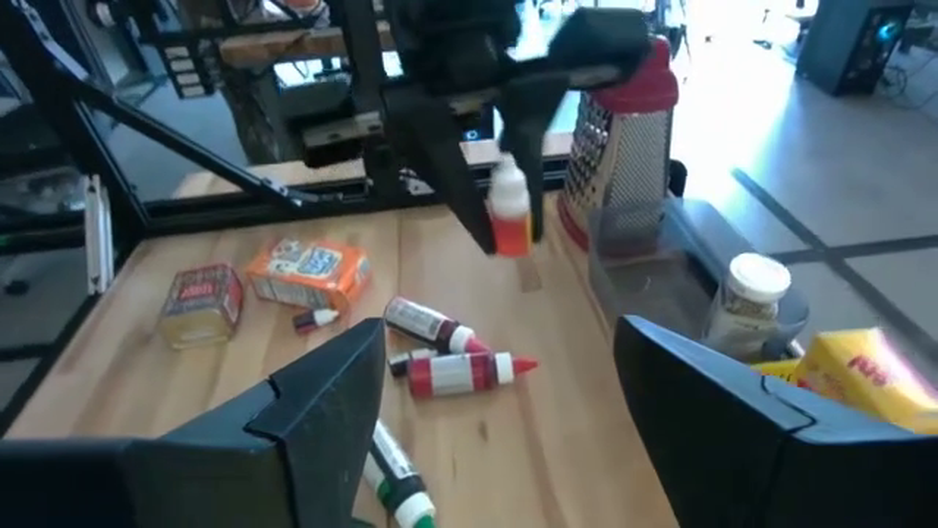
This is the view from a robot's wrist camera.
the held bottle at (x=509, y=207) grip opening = 1.9 cm.
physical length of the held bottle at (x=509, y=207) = 4.7 cm.
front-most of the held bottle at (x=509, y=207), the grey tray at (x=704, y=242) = The held bottle.
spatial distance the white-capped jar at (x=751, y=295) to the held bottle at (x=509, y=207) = 27.2 cm.
